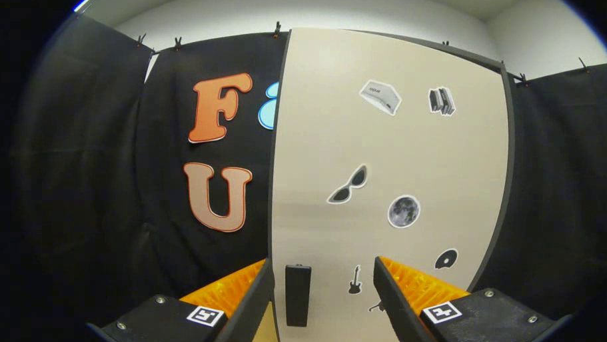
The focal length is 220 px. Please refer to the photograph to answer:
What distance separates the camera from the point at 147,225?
746 mm

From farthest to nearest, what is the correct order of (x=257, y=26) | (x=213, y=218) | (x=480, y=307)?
(x=257, y=26) → (x=213, y=218) → (x=480, y=307)

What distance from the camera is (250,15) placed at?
97.9 centimetres

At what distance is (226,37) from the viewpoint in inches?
29.30

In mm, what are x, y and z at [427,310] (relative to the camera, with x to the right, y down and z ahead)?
(50, 68, 62)

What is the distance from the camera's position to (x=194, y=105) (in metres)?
0.73

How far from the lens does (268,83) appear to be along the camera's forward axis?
0.71 m

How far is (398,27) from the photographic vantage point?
0.95m

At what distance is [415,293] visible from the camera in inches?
3.38

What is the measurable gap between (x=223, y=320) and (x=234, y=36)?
1.03 metres

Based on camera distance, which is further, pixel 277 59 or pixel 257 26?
pixel 257 26

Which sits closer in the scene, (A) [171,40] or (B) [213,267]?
(B) [213,267]

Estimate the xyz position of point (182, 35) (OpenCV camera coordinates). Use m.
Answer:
(-0.831, -1.014, 0.996)

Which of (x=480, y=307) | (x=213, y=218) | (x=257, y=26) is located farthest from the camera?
(x=257, y=26)

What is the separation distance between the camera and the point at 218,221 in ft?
2.32

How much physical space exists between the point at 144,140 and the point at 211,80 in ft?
1.35

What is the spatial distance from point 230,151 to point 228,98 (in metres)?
0.22

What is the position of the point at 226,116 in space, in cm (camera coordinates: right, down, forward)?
(-27.4, -21.7, 71.2)

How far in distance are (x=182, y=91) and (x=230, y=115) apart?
11.63 inches

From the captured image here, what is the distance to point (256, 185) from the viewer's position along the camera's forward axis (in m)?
0.69

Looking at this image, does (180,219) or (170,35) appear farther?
(170,35)

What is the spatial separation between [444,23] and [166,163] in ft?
6.21

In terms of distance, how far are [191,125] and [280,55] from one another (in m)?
0.45
